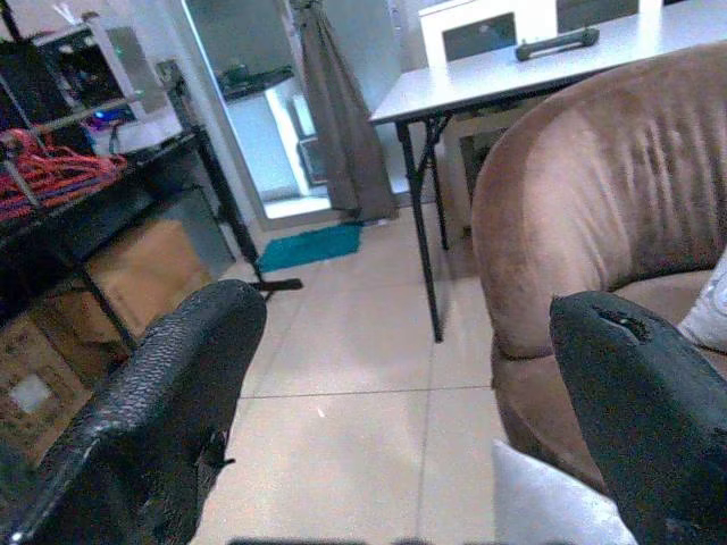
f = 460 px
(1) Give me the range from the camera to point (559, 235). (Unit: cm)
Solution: About 76.0 cm
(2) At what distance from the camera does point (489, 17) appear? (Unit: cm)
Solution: About 140.6 cm
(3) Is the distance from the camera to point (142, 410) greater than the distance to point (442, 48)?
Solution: No
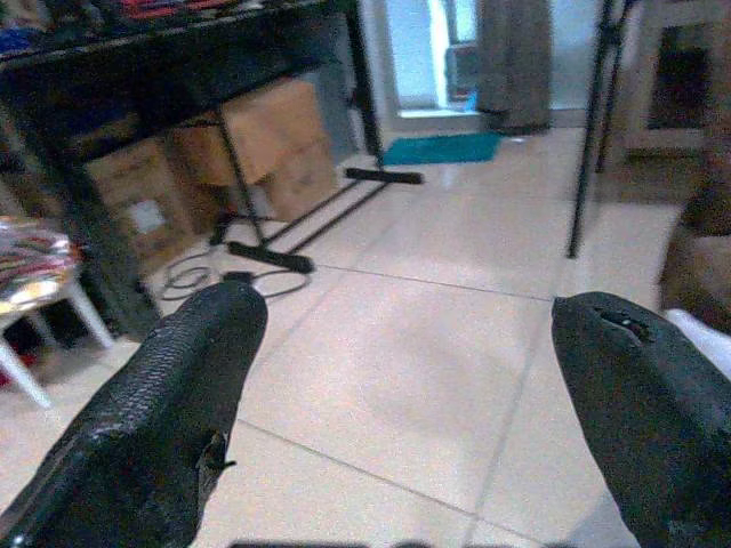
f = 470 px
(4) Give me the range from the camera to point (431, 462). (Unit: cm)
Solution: About 78.7 cm
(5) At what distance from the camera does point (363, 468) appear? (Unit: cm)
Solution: About 80.1 cm
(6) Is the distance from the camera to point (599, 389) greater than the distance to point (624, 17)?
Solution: No
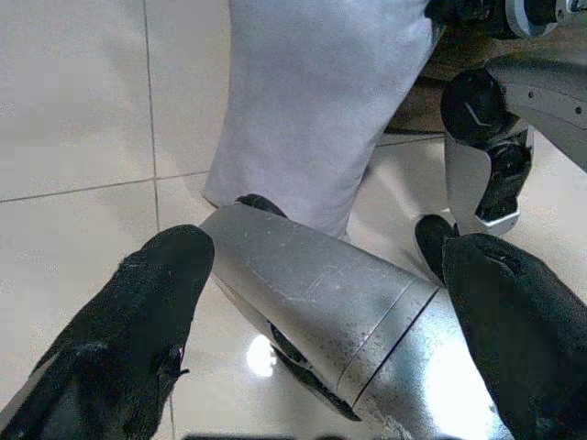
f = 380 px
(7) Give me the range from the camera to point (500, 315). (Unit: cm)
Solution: About 7.8 cm
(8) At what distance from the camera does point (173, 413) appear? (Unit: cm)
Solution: About 53.5 cm
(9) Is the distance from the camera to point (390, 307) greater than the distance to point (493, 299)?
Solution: Yes
